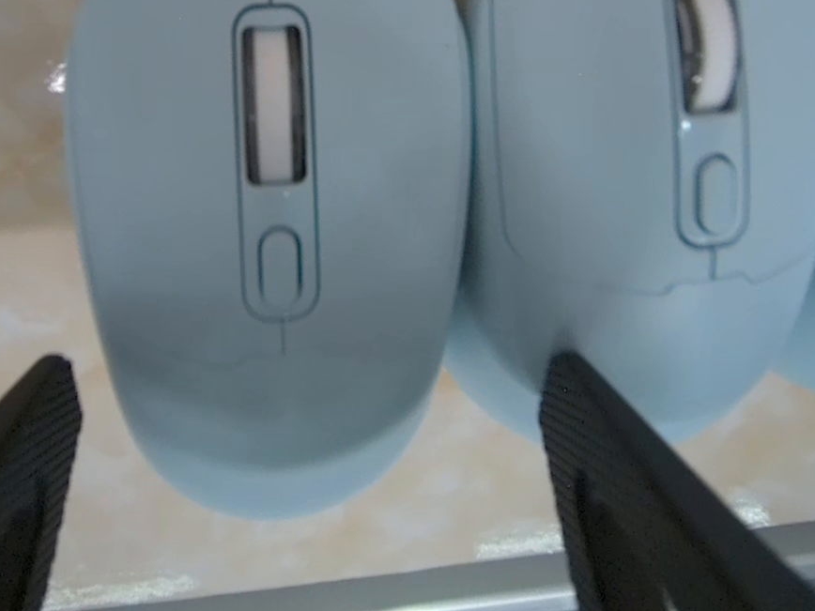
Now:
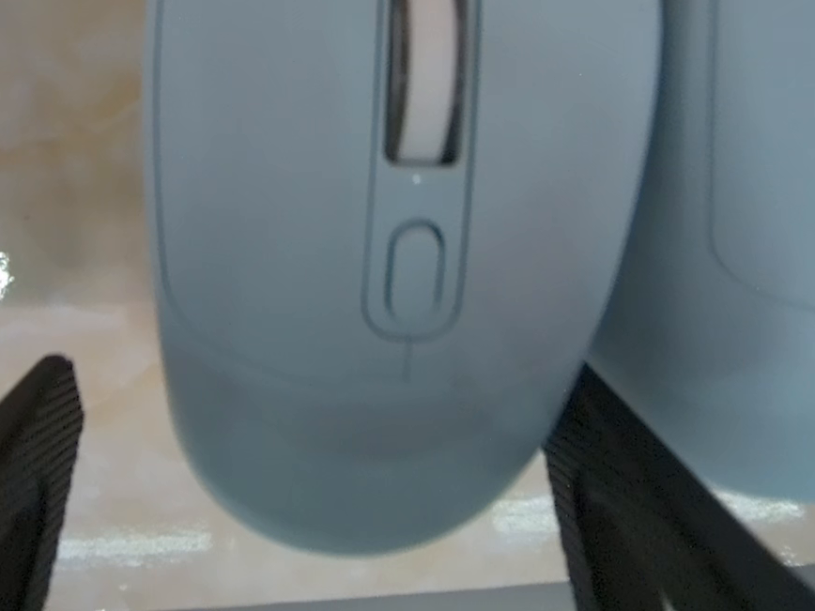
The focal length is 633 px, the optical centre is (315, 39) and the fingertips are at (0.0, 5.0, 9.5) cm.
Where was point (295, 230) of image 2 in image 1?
[177, 233]
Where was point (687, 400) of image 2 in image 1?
[506, 365]
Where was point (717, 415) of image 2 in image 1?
[525, 373]
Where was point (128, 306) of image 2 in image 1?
[67, 313]
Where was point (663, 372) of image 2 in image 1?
[486, 342]
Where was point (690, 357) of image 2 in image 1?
[500, 326]
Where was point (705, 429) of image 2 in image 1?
[519, 386]
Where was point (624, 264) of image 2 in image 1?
[465, 255]
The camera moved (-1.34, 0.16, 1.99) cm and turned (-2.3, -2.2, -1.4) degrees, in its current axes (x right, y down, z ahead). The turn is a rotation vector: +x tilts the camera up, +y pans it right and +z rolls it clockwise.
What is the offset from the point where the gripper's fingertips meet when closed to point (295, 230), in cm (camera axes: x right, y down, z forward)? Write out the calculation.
Match in image 1: (177, 233)
Lens distortion: small
Corrected for the turn = (177, 233) rotated by (2.3, 2.2, 1.4) degrees = (199, 201)
Shift in x = 199 - 295 = -96 px
Pixels from centre = 199 - 315 = -116 px
Depth = (focal length * move right - pixels from centre * move ahead) / shift = (633 * (-1.34) - (-116) * 1.99) / (-96) = (-848.22 - (-230.84)) / (-96) = -617.38 / (-96) = 6.4 cm
Right of the camera = (x - centre x) * depth / focal length = (295 - 315) * 6.4 / 633 = -0.2 cm
Down from the camera = (y - centre y) * depth / focal length = (230 - 39) * 6.4 / 633 = 1.9 cm
Offset = (right, down, depth) - fingertips = (-0.2, 1.9, 6.4) - (0.0, 5.0, 9.5) = (-0.2, -3.1, -3.1) cm
Between the fingers? no
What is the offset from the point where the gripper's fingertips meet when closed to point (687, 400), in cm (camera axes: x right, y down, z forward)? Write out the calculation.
Match in image 1: (506, 365)
Lens distortion: small
Corrected for the turn = (506, 365) rotated by (2.3, 2.2, 1.4) degrees = (521, 342)
Shift in x = 521 - 687 = -166 px
Pixels from centre = 521 - 315 = 206 px
Depth = (focal length * move right - pixels from centre * move ahead) / shift = (633 * (-1.34) - 206 * 1.99) / (-166) = (-848.22 - 409.94) / (-166) = -1258.16 / (-166) = 7.6 cm
Right of the camera: about 4.5 cm
Down from the camera: about 4.1 cm
Offset = (right, down, depth) - fingertips = (4.5, 4.1, 7.6) - (0.0, 5.0, 9.5) = (4.5, -0.9, -1.9) cm
Between the fingers? maybe
